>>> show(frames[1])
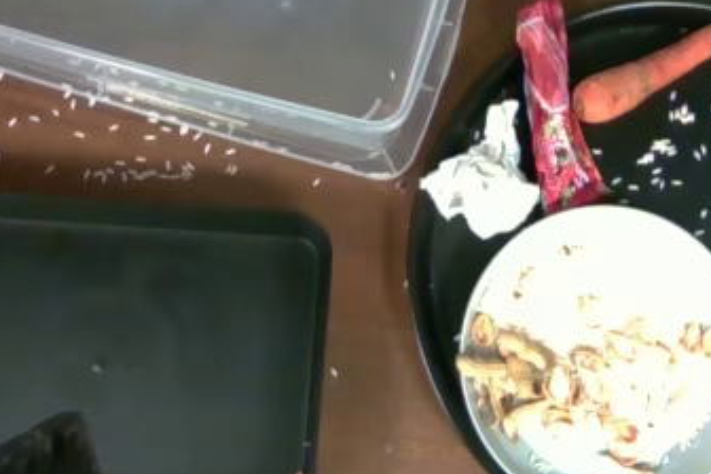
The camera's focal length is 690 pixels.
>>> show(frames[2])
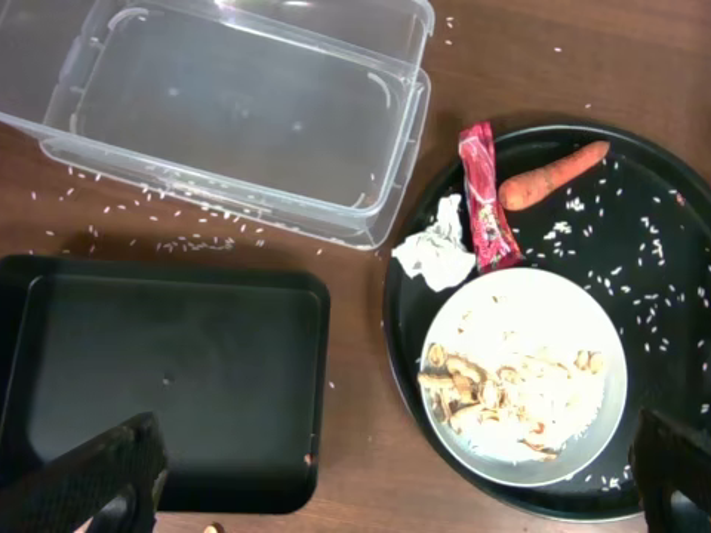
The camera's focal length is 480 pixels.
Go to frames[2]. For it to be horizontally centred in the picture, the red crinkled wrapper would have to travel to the left.
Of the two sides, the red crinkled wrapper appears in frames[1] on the right.
